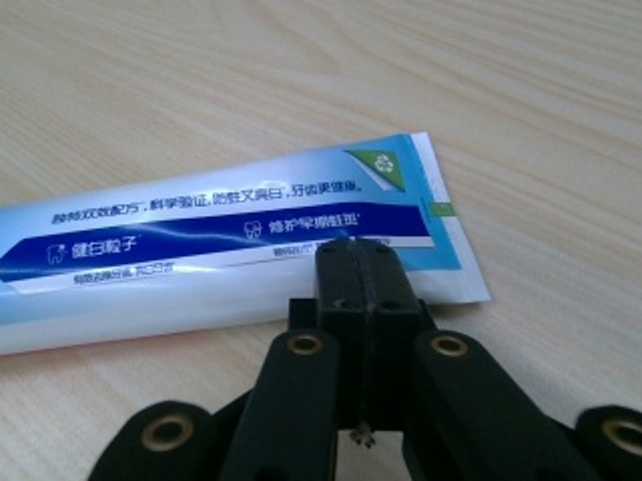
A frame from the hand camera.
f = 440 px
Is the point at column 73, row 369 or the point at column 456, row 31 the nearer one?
point at column 73, row 369
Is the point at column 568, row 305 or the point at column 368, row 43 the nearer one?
point at column 568, row 305
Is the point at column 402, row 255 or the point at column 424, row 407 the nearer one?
point at column 424, row 407
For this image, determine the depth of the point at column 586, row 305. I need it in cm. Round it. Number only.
12
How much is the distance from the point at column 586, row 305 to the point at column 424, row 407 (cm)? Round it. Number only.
8
